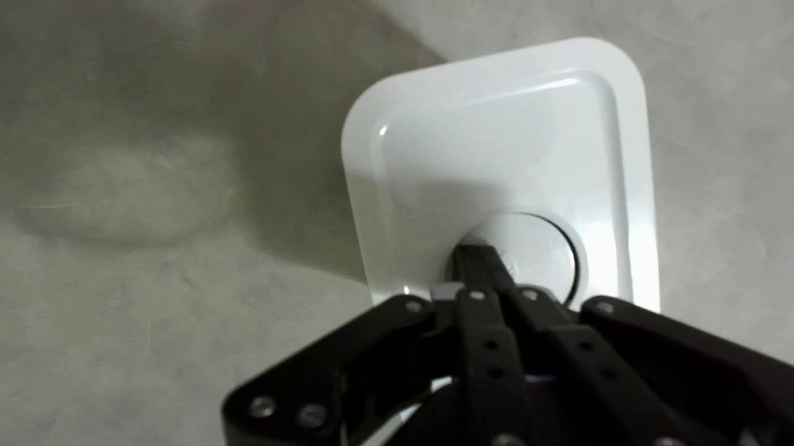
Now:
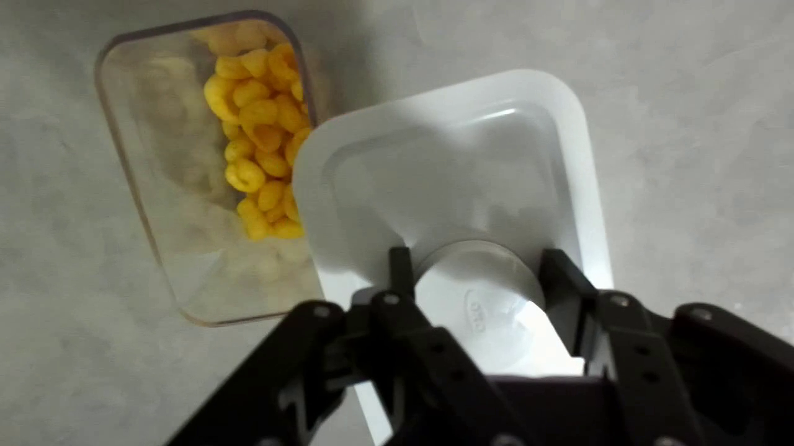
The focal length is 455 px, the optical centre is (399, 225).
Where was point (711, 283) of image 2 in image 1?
out of view
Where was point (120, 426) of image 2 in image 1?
out of view
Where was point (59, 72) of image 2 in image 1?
[179, 204]
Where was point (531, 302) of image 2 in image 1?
moved
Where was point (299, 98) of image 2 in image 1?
hidden
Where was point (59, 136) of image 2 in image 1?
[180, 273]
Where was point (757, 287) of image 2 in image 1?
out of view
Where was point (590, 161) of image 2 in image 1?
moved
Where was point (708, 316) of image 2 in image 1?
on the gripper
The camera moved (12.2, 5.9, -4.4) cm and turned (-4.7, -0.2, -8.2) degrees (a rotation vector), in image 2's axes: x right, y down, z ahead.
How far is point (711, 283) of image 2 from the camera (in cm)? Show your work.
Match in image 1: out of view, so can't triangulate
Estimated depth ≈ 42.8 cm
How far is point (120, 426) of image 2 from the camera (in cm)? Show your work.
Match in image 1: out of view, so can't triangulate
Estimated depth ≈ 47.0 cm
